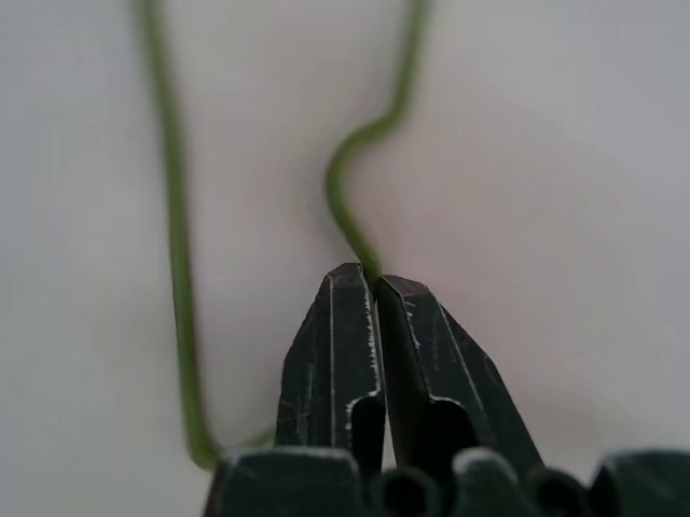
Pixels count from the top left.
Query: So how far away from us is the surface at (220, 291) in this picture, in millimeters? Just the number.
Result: 107
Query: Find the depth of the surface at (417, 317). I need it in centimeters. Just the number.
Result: 7.3
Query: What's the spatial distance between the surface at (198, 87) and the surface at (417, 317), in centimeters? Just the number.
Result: 7.7
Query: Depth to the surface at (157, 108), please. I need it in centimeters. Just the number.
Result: 10.4
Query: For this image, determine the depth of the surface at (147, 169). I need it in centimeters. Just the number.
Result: 10.5
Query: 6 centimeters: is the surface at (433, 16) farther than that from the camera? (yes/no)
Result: yes
